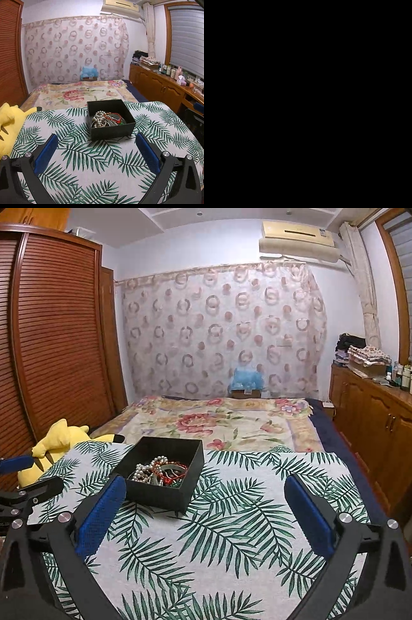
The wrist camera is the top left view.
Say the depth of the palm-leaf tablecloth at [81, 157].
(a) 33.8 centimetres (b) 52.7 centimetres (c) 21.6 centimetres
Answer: c
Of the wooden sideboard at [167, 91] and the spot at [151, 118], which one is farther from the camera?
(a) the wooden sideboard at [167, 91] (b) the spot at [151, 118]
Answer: a
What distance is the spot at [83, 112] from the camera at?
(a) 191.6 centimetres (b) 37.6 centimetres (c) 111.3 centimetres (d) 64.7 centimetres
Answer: b
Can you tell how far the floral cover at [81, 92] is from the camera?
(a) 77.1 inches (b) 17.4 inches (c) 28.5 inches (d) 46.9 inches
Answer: d
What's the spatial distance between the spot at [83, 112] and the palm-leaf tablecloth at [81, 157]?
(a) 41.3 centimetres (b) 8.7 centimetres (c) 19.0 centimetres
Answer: c
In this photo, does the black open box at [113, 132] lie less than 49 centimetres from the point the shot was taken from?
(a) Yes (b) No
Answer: a
